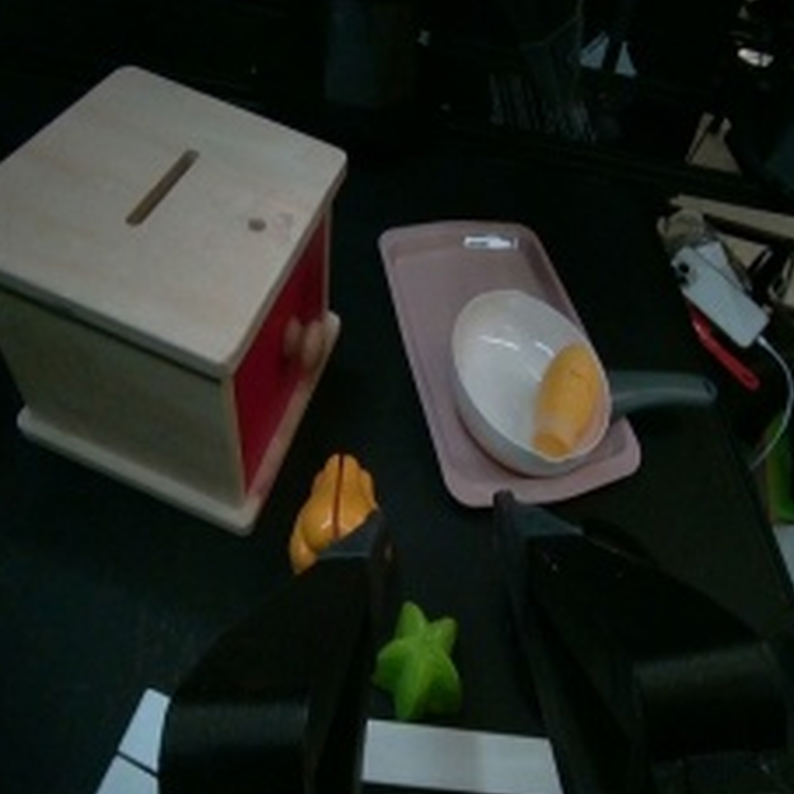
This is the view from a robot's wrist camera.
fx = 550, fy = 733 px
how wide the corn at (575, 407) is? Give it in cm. 4.0 cm
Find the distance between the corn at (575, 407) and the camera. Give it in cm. 34.4 cm
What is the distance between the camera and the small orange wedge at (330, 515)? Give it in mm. 271 mm
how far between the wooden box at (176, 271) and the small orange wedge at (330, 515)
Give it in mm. 108 mm
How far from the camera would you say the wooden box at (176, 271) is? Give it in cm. 23.4 cm
